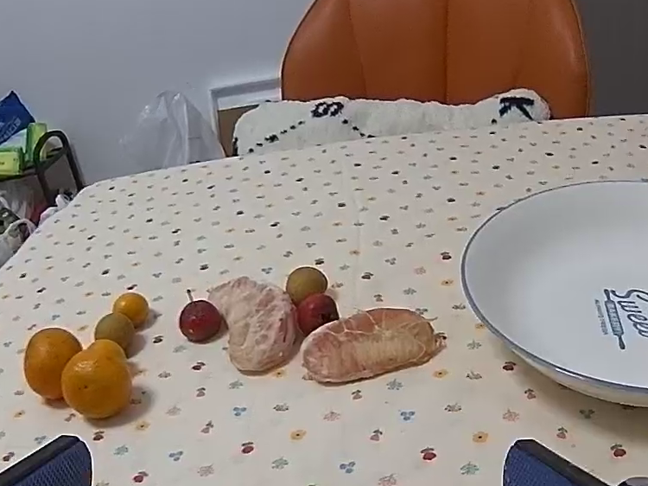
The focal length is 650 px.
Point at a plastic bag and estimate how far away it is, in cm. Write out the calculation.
Pixel: (172, 132)
Edges: (124, 138), (208, 122)
Size in pixels = √((208 − 124)² + (138 − 122)²) = 86 px
Real size ≈ 24.0 cm
Depth = focal length × real size ÷ size in pixels = 650 × 24.0 ÷ 86 = 181.4 cm
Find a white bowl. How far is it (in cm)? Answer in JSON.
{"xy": [638, 292], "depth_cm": 34.1}
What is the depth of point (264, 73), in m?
1.820
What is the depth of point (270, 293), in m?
0.387
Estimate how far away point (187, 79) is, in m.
1.853
